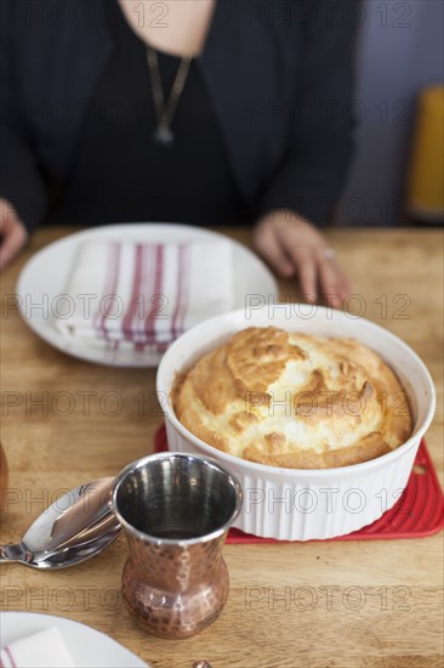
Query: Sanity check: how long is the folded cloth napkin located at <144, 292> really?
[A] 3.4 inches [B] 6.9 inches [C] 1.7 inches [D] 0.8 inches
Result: B
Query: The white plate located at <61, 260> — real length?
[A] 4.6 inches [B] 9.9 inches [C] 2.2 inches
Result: B
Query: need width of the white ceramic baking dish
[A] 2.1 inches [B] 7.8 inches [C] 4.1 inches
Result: B
